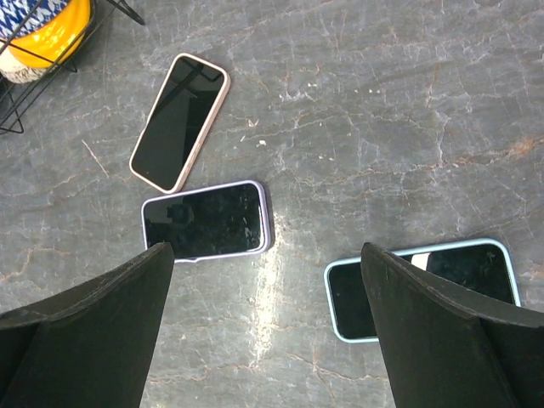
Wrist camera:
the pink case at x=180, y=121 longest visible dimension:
6.0 in
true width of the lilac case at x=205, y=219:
3.0 in
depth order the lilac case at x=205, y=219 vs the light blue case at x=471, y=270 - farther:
the lilac case
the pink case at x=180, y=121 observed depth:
14.7 in
